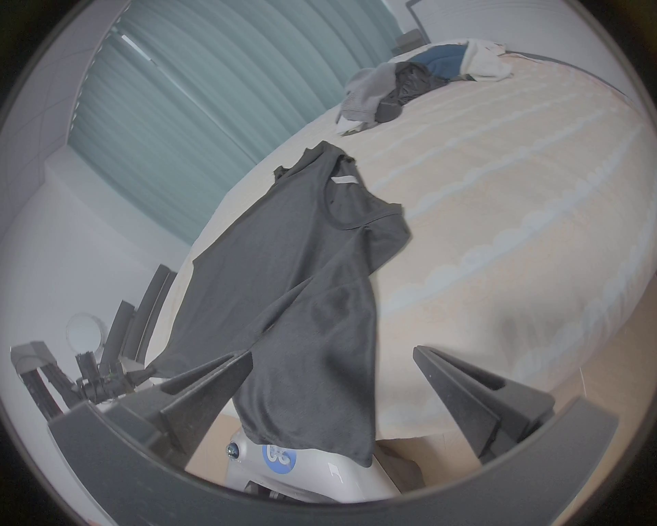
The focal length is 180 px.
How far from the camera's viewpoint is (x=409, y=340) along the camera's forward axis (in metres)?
0.10

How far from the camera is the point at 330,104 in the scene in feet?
3.80

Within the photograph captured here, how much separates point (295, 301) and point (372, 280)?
74 mm

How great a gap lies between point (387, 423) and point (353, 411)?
24 millimetres

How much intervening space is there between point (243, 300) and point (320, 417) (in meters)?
0.19

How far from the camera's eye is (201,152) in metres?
1.31

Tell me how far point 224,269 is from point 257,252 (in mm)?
123

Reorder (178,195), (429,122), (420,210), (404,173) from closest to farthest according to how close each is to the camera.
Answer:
(420,210) < (404,173) < (429,122) < (178,195)

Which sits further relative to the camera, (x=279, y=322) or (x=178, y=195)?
(x=178, y=195)

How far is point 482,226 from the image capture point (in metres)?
0.11

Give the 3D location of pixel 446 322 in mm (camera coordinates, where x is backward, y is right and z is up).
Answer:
(-96, 75, -37)

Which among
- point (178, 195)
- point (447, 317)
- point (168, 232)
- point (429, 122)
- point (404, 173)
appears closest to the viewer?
point (447, 317)

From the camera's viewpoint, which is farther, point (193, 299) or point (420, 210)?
point (193, 299)

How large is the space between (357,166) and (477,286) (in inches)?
9.66

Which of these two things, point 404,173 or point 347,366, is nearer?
point 347,366

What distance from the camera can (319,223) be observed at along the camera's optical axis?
0.716 feet

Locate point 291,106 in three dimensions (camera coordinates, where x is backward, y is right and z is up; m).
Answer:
(-1.142, -0.301, 1.286)

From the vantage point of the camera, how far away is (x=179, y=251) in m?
2.13

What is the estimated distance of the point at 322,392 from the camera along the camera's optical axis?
110 millimetres

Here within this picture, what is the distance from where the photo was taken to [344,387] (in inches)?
4.16

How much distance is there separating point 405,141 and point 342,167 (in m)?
0.11

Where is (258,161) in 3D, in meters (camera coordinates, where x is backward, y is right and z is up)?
(-1.467, -0.656, 0.959)

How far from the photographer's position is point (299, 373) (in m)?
0.13
